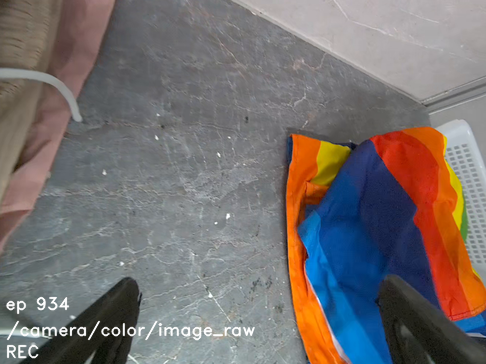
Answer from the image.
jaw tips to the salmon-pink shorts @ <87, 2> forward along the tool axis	20 centimetres
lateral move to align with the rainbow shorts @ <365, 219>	right: 15 centimetres
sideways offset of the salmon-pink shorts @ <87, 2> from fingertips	left: 16 centimetres
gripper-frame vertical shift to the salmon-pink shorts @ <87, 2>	up: 10 centimetres
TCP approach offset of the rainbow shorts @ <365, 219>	21 centimetres
